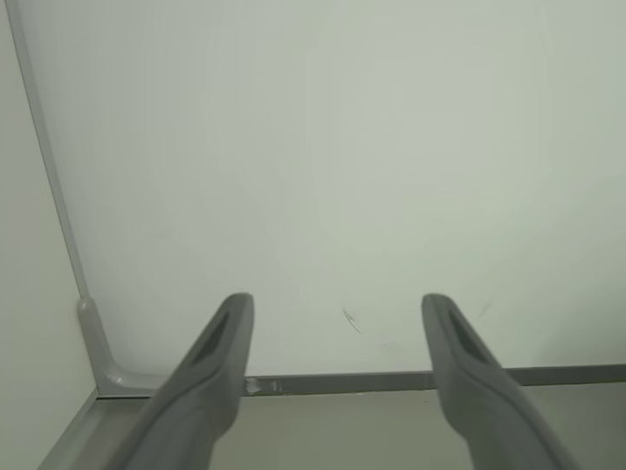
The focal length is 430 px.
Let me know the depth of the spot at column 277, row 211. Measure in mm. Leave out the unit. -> 728
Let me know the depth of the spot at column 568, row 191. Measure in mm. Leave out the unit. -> 701
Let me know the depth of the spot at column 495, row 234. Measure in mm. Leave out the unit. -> 732
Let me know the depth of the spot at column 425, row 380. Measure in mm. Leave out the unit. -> 831
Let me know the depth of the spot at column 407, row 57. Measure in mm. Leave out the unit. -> 637
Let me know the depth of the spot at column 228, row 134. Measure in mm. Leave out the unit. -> 688
